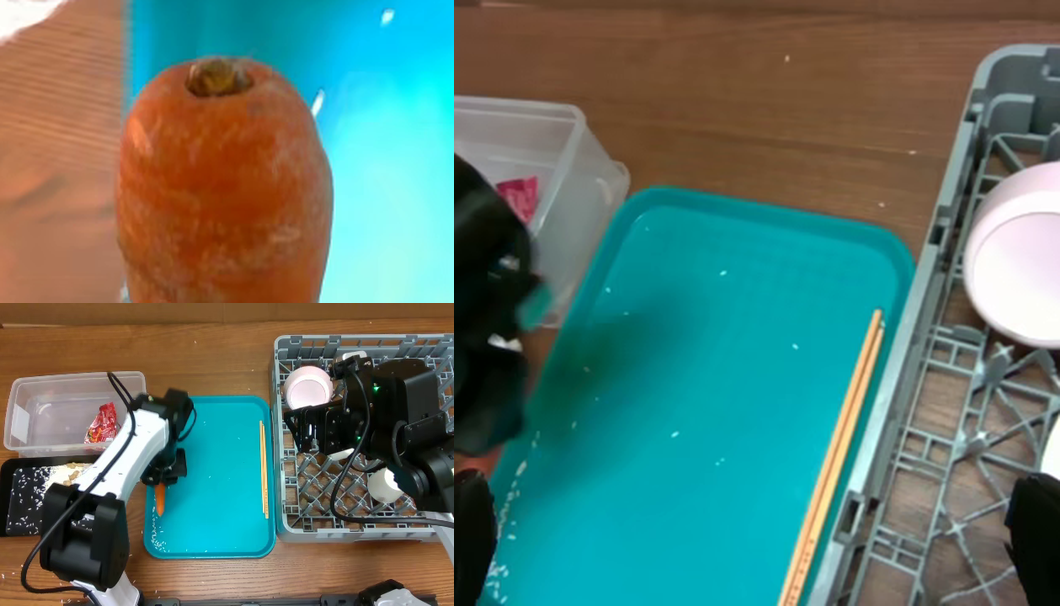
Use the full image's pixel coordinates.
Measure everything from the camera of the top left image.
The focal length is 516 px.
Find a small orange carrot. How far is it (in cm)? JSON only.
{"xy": [222, 250], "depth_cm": 6.3}
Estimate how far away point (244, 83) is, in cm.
6.8
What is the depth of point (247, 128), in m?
0.063
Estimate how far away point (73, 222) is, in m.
0.205
